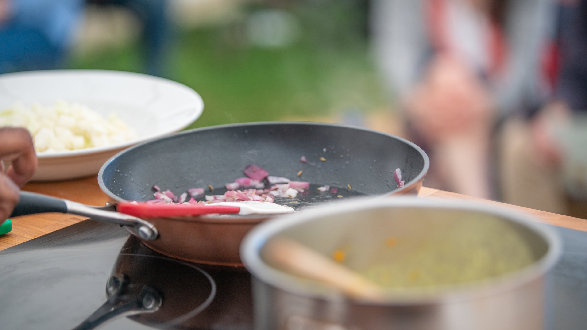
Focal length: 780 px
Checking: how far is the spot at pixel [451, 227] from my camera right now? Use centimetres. 50.0 cm
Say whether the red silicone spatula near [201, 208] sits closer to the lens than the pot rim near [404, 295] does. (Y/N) N
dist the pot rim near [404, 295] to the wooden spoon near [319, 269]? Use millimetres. 53 mm
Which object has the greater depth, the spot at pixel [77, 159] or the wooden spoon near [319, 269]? the spot at pixel [77, 159]
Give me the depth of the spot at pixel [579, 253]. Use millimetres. 660 mm
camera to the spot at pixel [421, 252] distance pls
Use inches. 19.9 in
